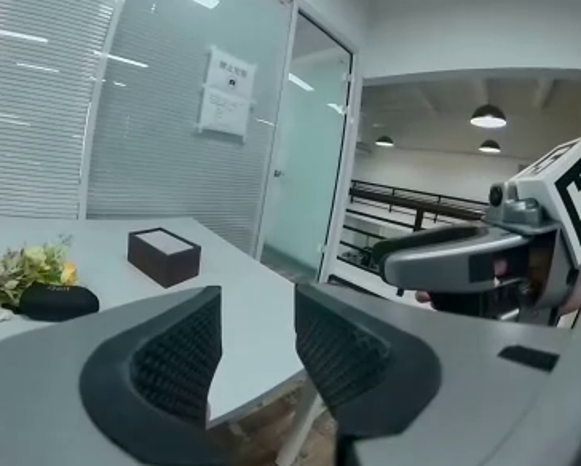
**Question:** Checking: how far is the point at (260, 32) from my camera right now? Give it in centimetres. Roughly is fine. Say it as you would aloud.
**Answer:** one hundred seventeen centimetres

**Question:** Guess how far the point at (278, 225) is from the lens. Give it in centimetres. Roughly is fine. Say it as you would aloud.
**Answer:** two hundred thirty-one centimetres

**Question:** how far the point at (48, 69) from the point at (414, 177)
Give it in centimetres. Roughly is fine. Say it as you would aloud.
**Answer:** four hundred forty-two centimetres

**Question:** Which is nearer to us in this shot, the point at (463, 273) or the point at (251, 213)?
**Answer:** the point at (463, 273)

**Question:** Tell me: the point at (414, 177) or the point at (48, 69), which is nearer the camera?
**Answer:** the point at (48, 69)

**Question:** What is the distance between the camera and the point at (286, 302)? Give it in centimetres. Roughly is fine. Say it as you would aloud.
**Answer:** sixty-eight centimetres

